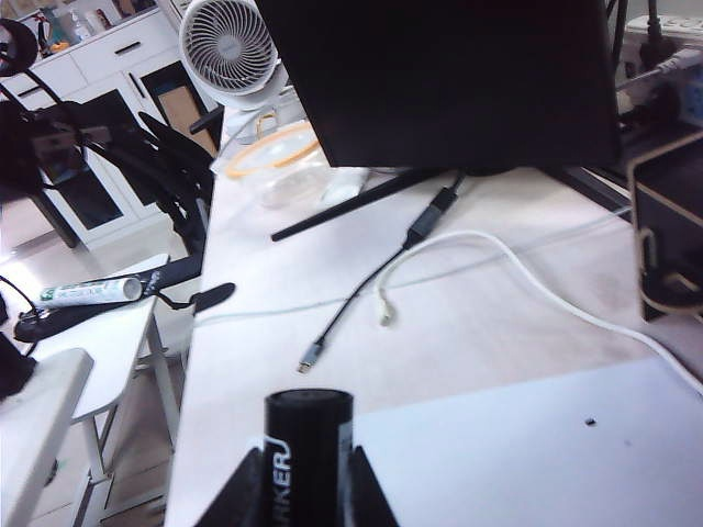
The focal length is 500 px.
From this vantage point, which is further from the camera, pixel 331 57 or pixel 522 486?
pixel 331 57

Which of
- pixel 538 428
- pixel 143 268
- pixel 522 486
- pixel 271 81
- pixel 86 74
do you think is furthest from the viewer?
pixel 86 74

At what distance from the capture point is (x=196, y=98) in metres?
3.055

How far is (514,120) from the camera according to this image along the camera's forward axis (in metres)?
0.446

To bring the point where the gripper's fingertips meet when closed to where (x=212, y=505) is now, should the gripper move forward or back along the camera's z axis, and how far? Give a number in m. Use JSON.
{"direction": "back", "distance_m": 0.017}

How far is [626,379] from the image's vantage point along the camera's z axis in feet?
1.011

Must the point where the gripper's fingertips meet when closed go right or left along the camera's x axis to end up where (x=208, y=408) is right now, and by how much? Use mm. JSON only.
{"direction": "left", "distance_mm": 118}

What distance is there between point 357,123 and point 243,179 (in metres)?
0.192

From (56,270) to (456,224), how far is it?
3482mm

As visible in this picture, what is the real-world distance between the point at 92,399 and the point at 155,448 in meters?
0.466

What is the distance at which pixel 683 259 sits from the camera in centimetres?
26.5

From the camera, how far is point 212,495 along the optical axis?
13.67 inches

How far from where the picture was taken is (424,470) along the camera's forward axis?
306 mm

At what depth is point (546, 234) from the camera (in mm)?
455

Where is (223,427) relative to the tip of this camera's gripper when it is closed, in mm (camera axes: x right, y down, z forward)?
(-98, 95, 304)

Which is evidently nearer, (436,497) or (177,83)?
(436,497)

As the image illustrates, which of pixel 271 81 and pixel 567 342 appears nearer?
pixel 567 342

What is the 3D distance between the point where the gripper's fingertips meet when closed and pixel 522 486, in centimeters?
22.4

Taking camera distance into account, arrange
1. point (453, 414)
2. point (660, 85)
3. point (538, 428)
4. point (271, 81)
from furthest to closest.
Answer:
point (271, 81) → point (660, 85) → point (453, 414) → point (538, 428)

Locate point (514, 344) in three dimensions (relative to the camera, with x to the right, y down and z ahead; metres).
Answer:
(0.114, 0.060, 0.363)

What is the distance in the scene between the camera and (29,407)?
21.10 inches

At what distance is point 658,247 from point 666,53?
30.8 cm

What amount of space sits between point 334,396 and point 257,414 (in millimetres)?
325

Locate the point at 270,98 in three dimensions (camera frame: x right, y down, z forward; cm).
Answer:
(-19.1, -35.9, 109.8)

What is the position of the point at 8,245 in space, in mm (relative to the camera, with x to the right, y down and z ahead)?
(-2641, -124, 3785)

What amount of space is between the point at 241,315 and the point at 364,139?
0.247m

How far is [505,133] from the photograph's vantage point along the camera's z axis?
461 mm
